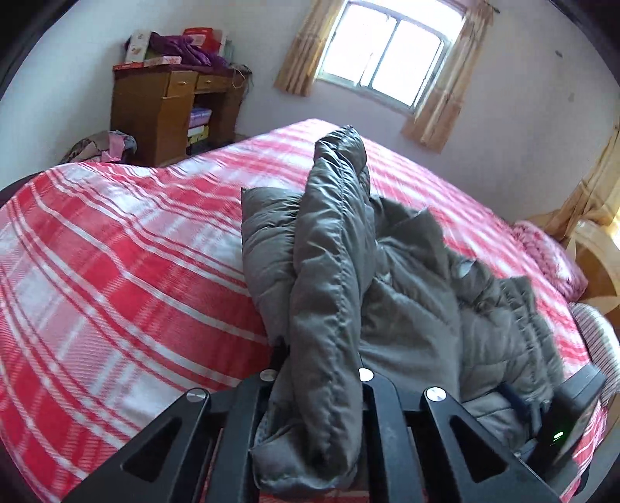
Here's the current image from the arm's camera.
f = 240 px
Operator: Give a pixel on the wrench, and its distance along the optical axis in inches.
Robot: no wrench visible
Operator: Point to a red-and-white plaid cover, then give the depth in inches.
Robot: column 116, row 271, 6.5 inches
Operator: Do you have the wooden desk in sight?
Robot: yes
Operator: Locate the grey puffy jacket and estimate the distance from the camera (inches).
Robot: column 407, row 302, 6.7 inches
